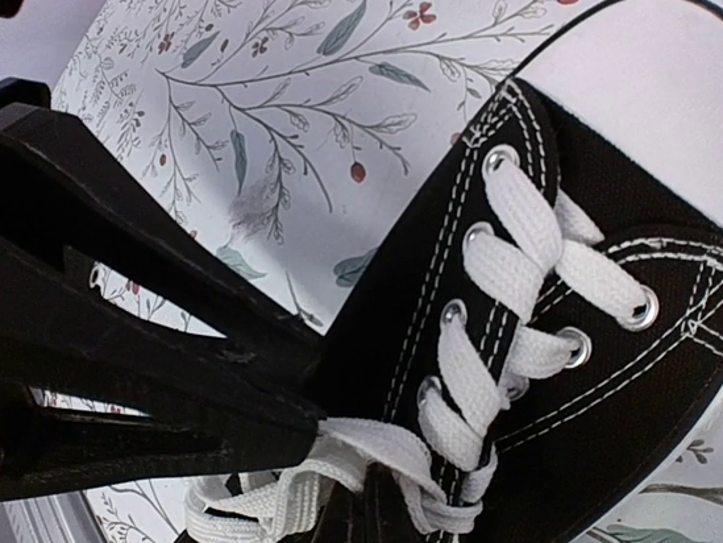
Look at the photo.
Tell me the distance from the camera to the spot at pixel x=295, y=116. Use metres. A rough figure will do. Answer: The depth is 0.18 metres.
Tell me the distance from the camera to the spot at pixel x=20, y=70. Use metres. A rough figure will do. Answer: The depth is 0.40 metres.
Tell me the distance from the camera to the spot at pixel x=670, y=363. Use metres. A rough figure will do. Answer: The depth is 0.07 metres.
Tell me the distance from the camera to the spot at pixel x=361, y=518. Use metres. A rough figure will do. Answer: The depth is 0.07 metres.
